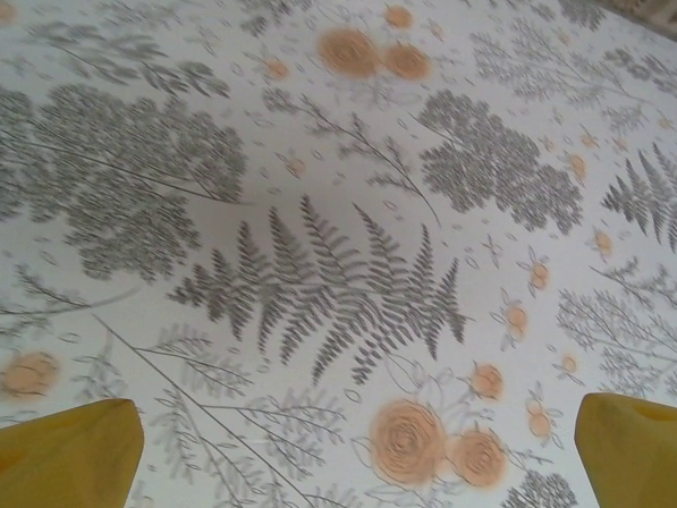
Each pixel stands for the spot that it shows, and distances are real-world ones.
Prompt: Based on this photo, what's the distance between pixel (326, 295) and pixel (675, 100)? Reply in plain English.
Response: It's about 13.9 inches.

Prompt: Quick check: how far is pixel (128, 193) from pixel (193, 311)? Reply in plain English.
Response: About 2.7 inches, straight-line.

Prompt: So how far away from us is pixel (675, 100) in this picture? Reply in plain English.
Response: About 14.3 inches from the camera.

